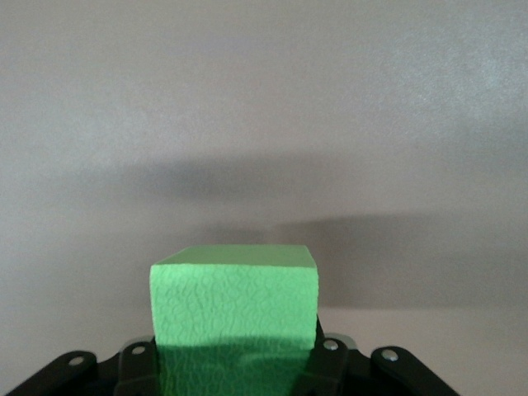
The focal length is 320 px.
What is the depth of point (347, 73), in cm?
19.4
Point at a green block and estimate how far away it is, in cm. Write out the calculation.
Position in the image: (235, 305)
Opposite edges: (153, 320), (315, 320)
Size in the image = 315 - 153 = 162 px
Actual size: about 5.5 cm
Distance = focal length * actual size / size in the image = 320 * 5.5 / 162 = 10.9 cm
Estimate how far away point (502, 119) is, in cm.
18.1
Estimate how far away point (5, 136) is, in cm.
25.8
